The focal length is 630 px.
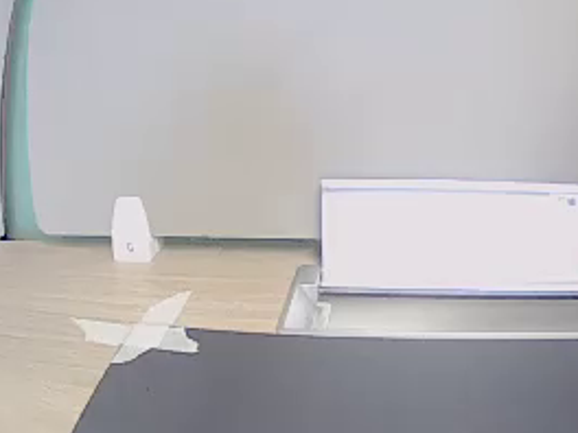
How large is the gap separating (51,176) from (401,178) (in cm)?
36.5

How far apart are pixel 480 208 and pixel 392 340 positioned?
0.141 metres

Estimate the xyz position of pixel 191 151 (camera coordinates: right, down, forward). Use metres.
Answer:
(-0.090, -0.057, 0.528)

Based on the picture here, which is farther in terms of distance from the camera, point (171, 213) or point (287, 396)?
point (171, 213)

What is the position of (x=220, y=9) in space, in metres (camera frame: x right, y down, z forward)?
(-0.069, -0.171, 0.477)

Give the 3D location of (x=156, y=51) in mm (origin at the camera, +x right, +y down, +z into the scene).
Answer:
(-129, -144, 500)

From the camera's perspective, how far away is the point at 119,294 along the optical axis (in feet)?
1.628

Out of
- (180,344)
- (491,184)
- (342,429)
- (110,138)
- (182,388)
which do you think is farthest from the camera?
(110,138)

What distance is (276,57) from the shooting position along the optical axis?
48.4cm

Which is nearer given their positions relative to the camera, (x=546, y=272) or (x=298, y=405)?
(x=298, y=405)

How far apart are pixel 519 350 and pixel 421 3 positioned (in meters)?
0.269

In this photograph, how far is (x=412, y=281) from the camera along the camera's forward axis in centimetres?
49.9

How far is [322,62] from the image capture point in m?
0.478

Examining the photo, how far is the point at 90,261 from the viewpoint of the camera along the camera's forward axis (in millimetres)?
567

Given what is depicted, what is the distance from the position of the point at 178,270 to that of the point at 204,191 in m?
0.073

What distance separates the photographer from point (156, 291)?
0.497 m

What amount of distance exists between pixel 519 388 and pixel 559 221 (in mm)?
181

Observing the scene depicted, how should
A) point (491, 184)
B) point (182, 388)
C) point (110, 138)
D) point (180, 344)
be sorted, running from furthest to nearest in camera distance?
1. point (110, 138)
2. point (491, 184)
3. point (180, 344)
4. point (182, 388)

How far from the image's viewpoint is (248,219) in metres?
0.541

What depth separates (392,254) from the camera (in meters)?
0.499

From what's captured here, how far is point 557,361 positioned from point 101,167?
0.431 m

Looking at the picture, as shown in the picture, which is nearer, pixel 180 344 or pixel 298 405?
pixel 298 405

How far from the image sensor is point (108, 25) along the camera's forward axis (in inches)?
19.60
